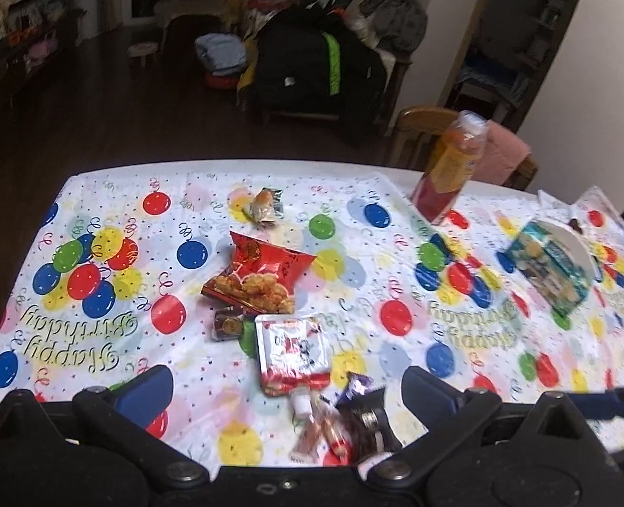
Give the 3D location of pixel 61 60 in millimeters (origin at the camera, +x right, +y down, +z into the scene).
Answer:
(-2510, -2091, 2564)

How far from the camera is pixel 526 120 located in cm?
109.6

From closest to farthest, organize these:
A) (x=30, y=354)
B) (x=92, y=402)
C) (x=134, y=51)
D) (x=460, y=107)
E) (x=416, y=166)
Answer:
(x=92, y=402)
(x=30, y=354)
(x=416, y=166)
(x=134, y=51)
(x=460, y=107)

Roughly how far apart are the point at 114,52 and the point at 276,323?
365.9cm

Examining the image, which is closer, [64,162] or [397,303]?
[397,303]

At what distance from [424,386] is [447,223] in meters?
0.489

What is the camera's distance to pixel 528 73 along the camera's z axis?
2465 millimetres

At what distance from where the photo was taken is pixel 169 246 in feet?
1.370

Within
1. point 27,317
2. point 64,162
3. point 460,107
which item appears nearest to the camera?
point 27,317

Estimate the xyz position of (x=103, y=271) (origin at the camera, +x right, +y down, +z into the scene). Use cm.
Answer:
(-25.0, 1.8, 37.4)

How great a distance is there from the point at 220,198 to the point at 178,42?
10.403 ft

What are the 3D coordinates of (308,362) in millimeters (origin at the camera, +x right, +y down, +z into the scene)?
(-2, 104, 327)

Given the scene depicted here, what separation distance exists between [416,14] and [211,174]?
6.011ft

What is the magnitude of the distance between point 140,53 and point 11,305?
298.3 cm

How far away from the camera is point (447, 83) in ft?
6.557

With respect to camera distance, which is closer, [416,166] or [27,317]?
[27,317]

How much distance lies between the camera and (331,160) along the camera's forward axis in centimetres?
186.5

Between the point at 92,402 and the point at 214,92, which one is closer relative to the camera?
the point at 92,402

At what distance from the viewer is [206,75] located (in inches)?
87.34

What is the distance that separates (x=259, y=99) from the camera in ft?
5.784

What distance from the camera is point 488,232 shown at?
572 millimetres

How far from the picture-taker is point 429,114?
83.2 centimetres

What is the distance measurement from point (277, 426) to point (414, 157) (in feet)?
2.715
